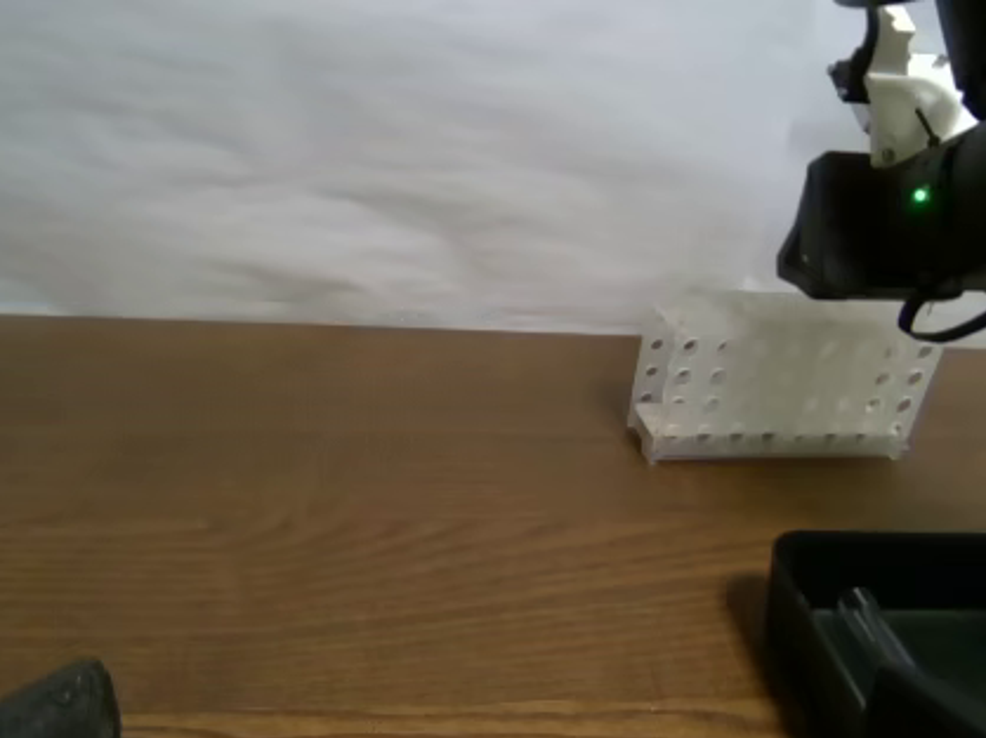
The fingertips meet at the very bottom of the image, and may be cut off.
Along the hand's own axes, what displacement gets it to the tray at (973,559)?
Right by 22.5 cm, down by 14.2 cm, forward by 23.0 cm

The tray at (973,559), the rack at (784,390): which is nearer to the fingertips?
The tray

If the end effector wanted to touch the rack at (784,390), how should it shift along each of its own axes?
Right by 17.2 cm, down by 11.2 cm, forward by 36.2 cm

